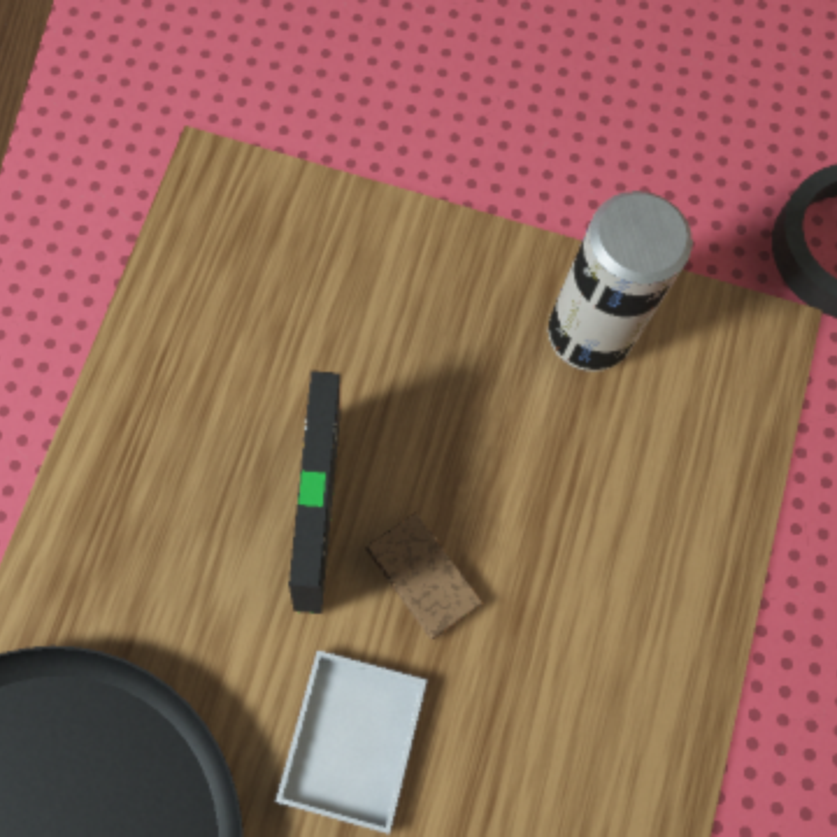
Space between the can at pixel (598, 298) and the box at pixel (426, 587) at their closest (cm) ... 13.3 cm
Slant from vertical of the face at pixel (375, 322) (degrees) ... 90 degrees
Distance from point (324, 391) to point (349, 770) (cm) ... 20.8 cm
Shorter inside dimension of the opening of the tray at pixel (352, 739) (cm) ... 5.8 cm
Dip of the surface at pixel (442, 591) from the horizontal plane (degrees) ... 0 degrees
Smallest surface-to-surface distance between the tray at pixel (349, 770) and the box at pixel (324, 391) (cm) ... 2.2 cm
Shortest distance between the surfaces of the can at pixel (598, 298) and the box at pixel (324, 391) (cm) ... 13.8 cm
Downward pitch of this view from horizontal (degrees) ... 71 degrees
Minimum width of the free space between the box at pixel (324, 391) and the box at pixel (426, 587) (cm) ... 2.2 cm
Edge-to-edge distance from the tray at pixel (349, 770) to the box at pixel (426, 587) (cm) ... 2.3 cm
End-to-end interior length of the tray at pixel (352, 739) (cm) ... 7.8 cm
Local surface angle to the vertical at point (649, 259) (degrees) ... 89 degrees
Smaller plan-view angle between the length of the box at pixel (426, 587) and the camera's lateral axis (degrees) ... 54 degrees
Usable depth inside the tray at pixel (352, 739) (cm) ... 1.0 cm
